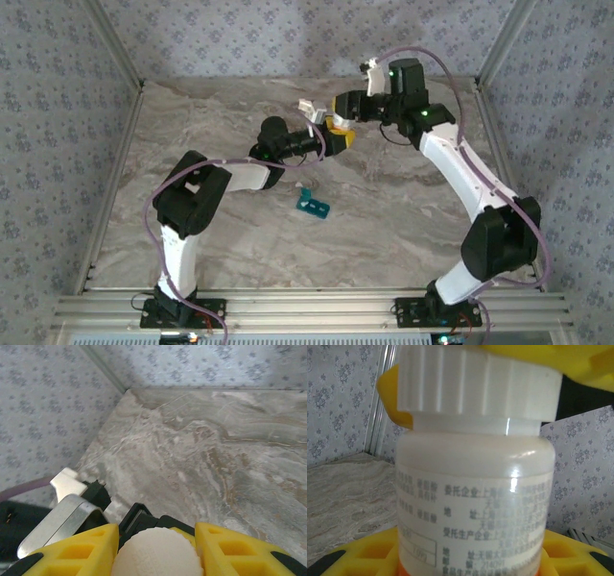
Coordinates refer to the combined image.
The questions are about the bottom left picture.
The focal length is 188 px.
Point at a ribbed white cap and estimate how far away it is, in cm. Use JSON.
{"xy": [156, 554], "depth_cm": 7.5}
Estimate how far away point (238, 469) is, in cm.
37.2
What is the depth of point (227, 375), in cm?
47.1
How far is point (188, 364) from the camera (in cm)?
50.8
